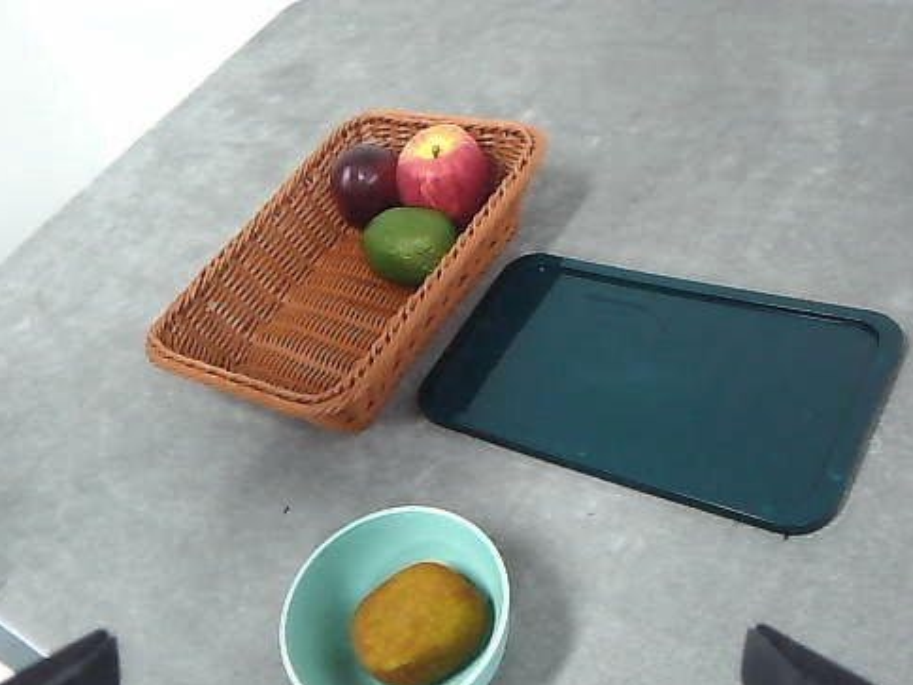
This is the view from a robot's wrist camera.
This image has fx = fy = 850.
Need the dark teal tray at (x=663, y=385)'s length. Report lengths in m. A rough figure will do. Estimated 0.27 m.
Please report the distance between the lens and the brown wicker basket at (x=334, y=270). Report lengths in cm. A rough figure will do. Roughly 67 cm from the viewpoint.
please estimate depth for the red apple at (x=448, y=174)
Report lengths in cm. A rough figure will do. Approximately 61 cm.
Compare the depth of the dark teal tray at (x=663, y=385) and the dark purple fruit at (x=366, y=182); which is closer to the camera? The dark teal tray is closer to the camera.
